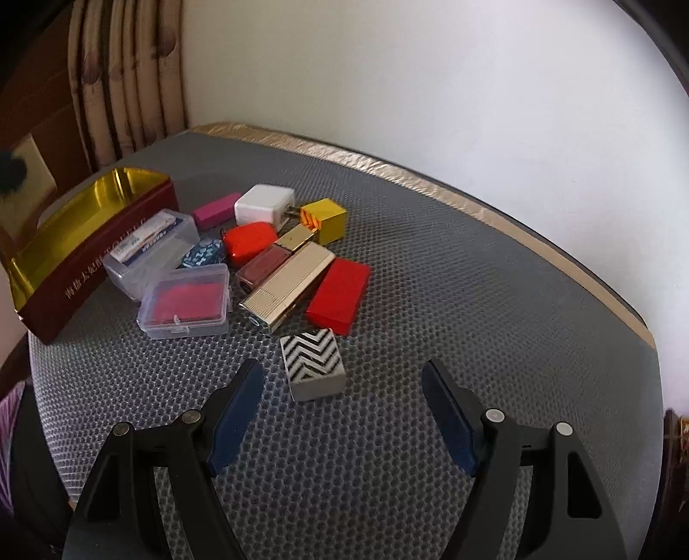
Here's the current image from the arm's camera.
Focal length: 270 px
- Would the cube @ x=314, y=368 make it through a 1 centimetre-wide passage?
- no
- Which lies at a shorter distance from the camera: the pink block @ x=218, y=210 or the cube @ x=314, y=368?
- the cube
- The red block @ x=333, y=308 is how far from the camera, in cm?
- approximately 18.7 centimetres
